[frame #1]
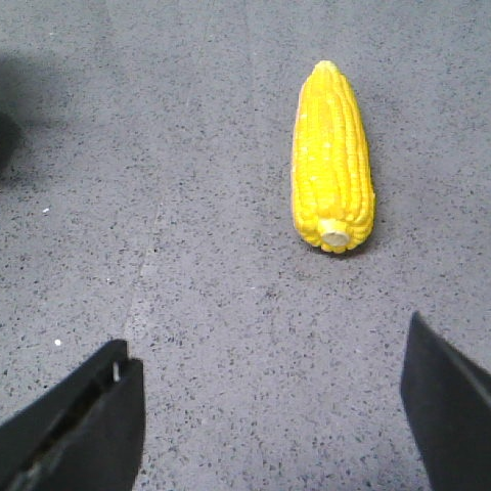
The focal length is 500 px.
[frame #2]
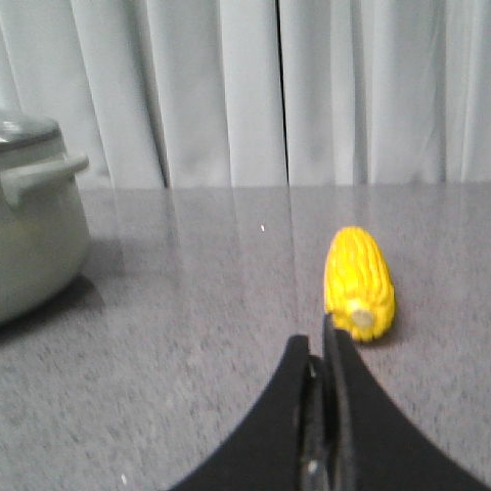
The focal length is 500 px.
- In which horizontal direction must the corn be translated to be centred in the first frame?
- left
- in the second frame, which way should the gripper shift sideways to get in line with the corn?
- right
